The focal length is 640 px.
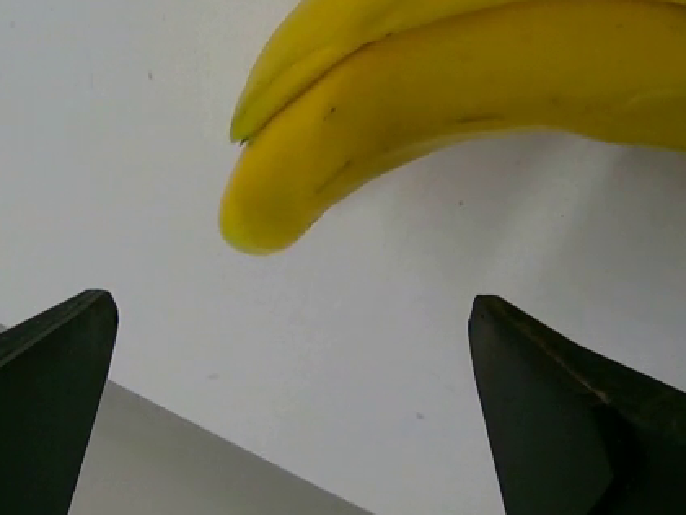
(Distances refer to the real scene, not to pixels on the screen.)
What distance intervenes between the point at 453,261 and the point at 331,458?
22.1cm

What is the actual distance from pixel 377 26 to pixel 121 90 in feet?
0.535

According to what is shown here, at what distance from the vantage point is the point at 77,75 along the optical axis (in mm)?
258

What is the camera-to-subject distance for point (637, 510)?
2.85 inches

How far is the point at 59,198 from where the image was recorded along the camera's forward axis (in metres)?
0.328

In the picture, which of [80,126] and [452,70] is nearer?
[452,70]

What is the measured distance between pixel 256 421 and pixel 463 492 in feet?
0.458

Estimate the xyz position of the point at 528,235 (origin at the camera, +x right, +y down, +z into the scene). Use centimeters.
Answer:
(6.6, -0.8, 23.0)

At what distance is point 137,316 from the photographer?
1.281 ft

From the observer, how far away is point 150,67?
0.239 meters

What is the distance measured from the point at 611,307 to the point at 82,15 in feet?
0.740

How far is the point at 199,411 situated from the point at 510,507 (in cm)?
36.6

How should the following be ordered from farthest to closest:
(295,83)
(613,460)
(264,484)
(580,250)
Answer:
(264,484) > (580,250) > (295,83) > (613,460)

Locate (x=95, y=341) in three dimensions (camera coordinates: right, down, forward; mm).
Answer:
(-55, 18, 139)

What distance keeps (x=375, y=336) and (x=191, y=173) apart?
11.5 centimetres

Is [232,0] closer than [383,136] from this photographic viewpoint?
No

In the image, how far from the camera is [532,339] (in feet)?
0.365

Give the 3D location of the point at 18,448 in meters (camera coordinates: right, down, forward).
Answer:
(-0.054, 0.032, 0.104)

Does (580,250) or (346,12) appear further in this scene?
(580,250)

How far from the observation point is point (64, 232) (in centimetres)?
35.1

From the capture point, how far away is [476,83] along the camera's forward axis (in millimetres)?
119

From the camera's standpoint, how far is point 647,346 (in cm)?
24.7

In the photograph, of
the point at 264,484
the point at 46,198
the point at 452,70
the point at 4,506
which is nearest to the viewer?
the point at 4,506
